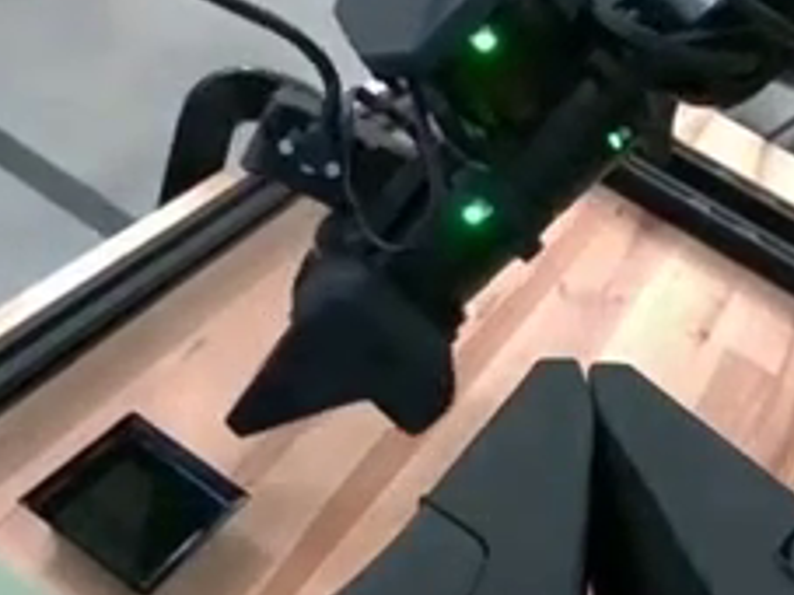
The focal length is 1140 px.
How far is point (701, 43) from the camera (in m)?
0.404
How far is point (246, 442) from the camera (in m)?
0.488
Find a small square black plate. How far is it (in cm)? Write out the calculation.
Position in the image: (134, 502)
Endpoints: (88, 451), (190, 552)
Apparent size = sqrt((190 - 88)**2 + (552 - 451)**2) = 144 px
Actual size ~ 5.7 cm
Distance = focal length * actual size / apparent size = 1140 * 5.7 / 144 = 45.1 cm
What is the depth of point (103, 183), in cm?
190.8
